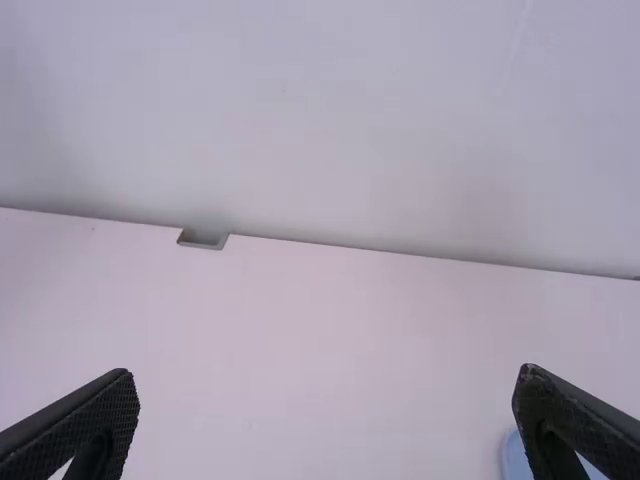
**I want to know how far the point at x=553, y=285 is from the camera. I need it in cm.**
47.7 cm.

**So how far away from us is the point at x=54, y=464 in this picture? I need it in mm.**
68 mm.

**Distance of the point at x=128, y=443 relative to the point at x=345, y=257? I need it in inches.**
16.6 in.

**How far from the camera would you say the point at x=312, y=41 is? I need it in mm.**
365 mm.

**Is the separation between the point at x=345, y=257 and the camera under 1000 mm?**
Yes.

